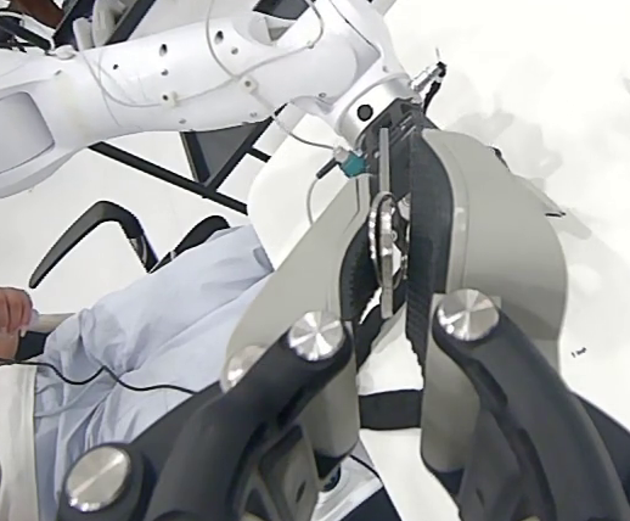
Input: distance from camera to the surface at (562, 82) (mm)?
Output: 508 mm
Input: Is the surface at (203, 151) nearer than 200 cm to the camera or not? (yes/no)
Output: yes
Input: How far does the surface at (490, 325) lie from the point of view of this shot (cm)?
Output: 8.5 cm
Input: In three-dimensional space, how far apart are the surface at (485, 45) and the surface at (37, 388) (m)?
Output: 0.814 m
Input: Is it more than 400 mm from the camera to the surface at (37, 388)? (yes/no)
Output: yes
